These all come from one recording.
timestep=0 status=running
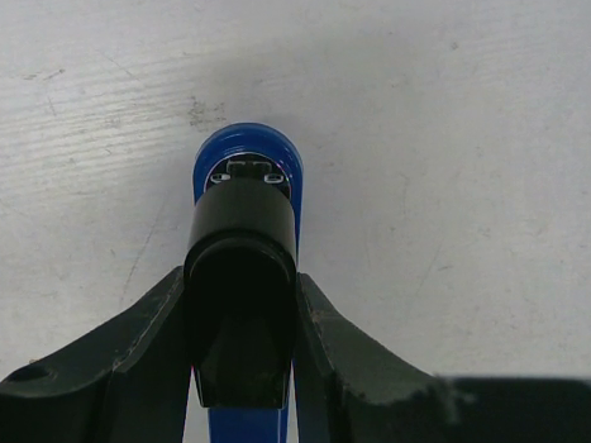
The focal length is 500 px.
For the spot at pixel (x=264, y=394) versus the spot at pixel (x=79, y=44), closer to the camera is the spot at pixel (x=264, y=394).
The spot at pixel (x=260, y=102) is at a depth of 0.204m.
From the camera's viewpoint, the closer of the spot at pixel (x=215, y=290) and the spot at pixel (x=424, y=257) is the spot at pixel (x=215, y=290).
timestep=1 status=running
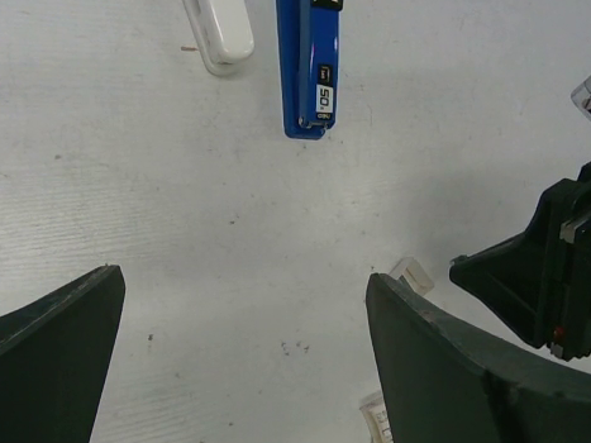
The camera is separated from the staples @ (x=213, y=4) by 0.328m.
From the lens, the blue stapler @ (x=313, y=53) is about 0.354m away.
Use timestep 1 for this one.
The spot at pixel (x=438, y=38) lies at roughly 0.461m from the camera.
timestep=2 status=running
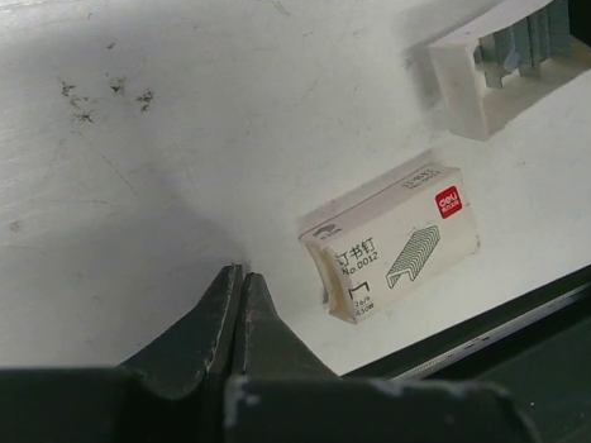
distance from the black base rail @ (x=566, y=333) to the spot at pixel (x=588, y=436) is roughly 0.078m
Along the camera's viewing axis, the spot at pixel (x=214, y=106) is 0.134m out.
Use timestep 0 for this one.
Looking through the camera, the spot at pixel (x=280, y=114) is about 0.206m away.
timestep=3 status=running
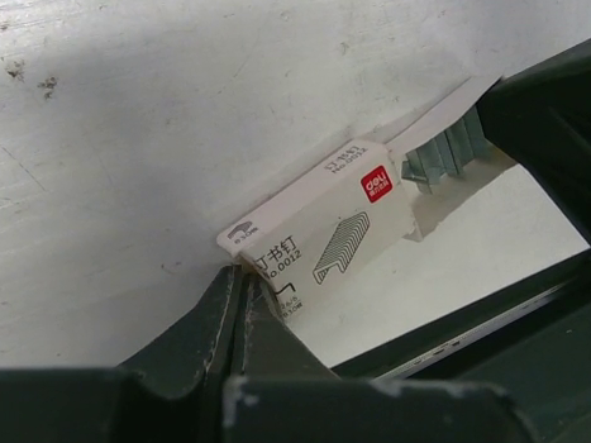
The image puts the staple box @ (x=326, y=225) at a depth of 0.140m.
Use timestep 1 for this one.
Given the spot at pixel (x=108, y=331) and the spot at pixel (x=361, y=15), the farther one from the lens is the spot at pixel (x=361, y=15).
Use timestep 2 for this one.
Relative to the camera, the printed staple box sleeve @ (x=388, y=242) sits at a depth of 0.154m.
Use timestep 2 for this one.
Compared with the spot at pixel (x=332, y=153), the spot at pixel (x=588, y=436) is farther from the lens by 0.124m.
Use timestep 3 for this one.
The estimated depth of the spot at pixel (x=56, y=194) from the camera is 0.121m.
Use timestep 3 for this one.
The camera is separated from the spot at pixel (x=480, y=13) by 0.165m.
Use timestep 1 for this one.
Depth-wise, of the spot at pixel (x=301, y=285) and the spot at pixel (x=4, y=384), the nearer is the spot at pixel (x=4, y=384).
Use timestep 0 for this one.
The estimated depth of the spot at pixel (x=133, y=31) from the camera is 0.190m.
